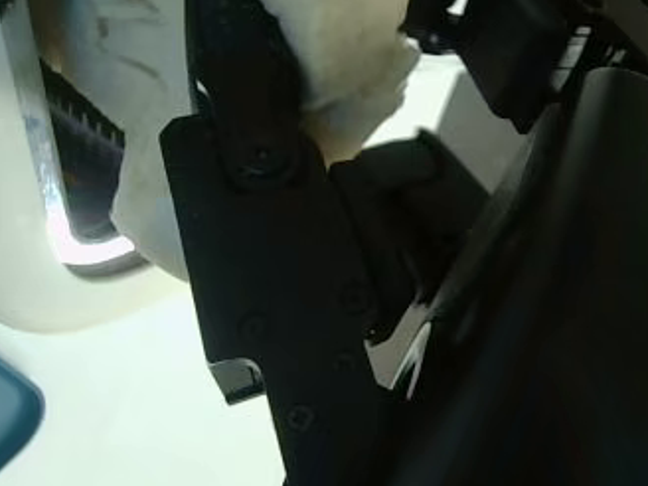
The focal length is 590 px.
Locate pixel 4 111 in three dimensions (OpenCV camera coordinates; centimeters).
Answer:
(-6.8, -2.8, 13.5)

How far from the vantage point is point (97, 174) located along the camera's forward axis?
17.3 cm

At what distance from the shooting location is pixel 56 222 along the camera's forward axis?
15.7 cm

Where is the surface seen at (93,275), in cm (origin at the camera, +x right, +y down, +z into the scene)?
(-6.1, 0.8, 17.1)

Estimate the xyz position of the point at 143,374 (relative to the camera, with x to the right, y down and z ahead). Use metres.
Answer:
(-0.127, 0.093, 0.452)

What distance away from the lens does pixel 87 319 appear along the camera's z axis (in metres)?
0.178

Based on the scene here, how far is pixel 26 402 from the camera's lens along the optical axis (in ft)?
1.260

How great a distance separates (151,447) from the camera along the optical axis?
1.624ft

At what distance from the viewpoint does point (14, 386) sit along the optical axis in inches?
14.74

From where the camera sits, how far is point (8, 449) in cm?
38.6

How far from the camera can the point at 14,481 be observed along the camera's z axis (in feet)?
1.345

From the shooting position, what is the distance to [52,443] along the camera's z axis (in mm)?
418
